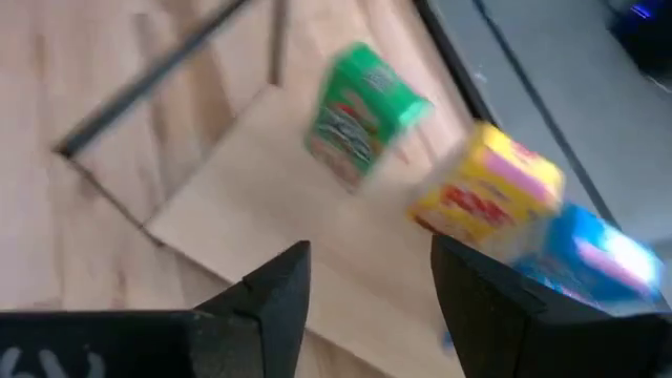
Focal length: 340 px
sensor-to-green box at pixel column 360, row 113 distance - 26.0 cm
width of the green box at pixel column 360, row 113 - 7.4 cm
